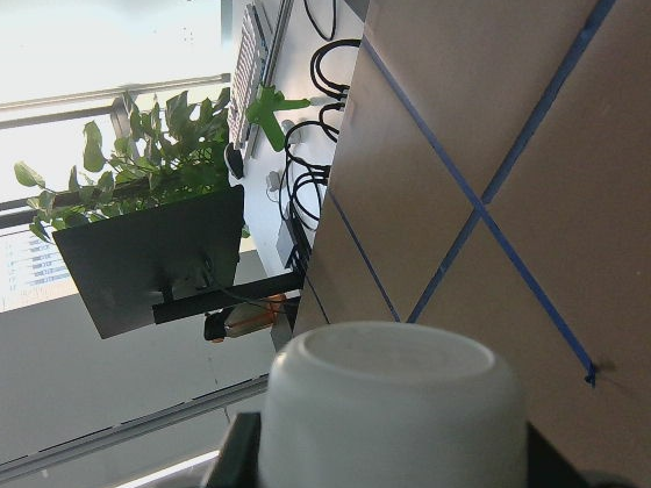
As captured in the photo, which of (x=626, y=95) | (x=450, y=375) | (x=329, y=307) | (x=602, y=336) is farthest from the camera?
(x=329, y=307)

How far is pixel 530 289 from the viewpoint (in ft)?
1.390

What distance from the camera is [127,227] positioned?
904 millimetres

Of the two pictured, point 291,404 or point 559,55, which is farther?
point 559,55

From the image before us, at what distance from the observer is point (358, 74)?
601mm

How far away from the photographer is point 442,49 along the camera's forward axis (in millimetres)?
451

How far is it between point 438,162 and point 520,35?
5.84 inches

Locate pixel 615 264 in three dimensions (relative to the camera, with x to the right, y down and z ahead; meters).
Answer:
(0.186, 0.013, 0.342)

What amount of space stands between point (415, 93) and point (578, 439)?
12.84 inches

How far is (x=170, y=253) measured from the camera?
40.30 inches

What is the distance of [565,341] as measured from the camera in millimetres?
401

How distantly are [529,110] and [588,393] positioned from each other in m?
0.210

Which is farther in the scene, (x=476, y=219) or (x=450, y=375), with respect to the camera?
(x=476, y=219)

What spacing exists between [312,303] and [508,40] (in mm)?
659

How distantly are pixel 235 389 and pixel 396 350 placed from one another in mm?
1240

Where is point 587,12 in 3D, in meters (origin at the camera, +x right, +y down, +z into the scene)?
(0.156, -0.138, 0.316)

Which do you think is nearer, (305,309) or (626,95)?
(626,95)

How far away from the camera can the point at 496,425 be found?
0.108m

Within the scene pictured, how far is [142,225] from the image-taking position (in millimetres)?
920

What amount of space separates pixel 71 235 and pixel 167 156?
2153 mm

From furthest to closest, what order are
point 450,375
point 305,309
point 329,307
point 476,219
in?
point 305,309 → point 329,307 → point 476,219 → point 450,375

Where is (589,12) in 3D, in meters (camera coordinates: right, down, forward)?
(0.157, -0.138, 0.315)

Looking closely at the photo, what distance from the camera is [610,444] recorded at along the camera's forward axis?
0.385 m
